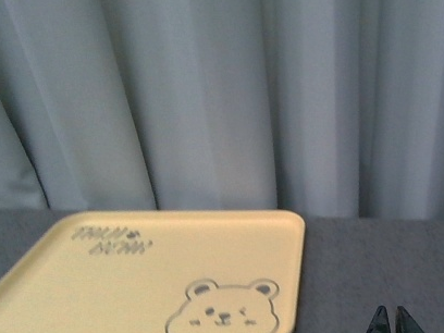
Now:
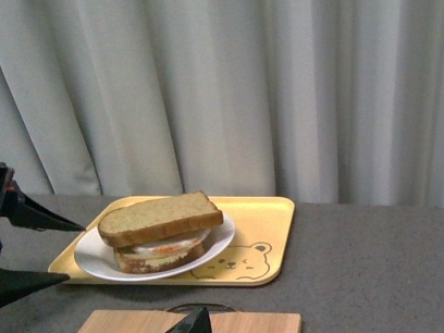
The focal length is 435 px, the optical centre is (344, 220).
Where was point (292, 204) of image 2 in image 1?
[301, 220]
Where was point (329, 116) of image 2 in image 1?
[350, 106]
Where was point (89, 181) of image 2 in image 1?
[30, 190]
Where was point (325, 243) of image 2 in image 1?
[351, 278]
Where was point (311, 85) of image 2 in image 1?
[329, 63]
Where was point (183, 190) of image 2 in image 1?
[155, 201]
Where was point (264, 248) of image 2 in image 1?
[269, 289]
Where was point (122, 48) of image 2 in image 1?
[58, 8]
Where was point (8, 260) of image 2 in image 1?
out of view
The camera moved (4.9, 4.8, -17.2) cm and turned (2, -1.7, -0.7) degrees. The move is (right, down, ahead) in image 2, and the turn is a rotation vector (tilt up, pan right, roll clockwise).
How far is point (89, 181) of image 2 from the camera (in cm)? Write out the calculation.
In image 1: (30, 190)
Lens distortion: small
With the camera's turn undone = (30, 190) rotated by (-2, 1.7, 0.7) degrees = (50, 202)
Parallax in x = 50 - 89 = -39 px
Pixels from centre = 50 - 344 = -294 px
Depth = (focal length * move right - pixels from centre * move ahead) / parallax = (435 * 4.9 - (-294) * (-17.2)) / (-39) = (2131.5 - 5056.8) / (-39) = -2925.3 / (-39) = 75.0 cm
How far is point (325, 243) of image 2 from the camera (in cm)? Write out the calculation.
In image 1: (351, 278)
Lens distortion: small
With the camera's turn undone = (351, 278) rotated by (-2, 1.7, 0.7) degrees = (363, 294)
Parallax in y = 294 - 243 = 51 px
Pixels from centre = 294 - 220 = 74 px
Depth = (focal length * move down - pixels from centre * move ahead) / parallax = (435 * 4.8 - 74 * (-17.2)) / 51 = (2088 - (-1272.8)) / 51 = 3360.8 / 51 = 65.9 cm
